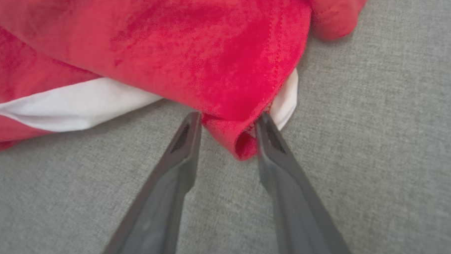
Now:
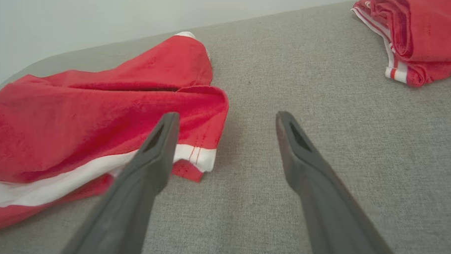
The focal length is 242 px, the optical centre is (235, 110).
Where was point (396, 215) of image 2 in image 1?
out of view
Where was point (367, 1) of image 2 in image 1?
out of view
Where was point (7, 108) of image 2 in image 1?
[9, 5]
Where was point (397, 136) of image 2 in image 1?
out of view
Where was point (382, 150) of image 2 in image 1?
out of view
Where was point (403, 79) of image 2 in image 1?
out of view
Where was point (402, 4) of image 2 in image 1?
out of view
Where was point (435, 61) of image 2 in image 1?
out of view
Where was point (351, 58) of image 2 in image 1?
out of view
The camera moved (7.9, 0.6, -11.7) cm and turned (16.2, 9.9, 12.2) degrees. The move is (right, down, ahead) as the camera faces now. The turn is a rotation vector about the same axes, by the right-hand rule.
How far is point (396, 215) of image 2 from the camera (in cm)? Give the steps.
Match in image 1: out of view, so can't triangulate
Estimated depth ~ 13.6 cm
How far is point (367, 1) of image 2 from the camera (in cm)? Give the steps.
Match in image 1: out of view, so can't triangulate
Estimated depth ~ 28.9 cm
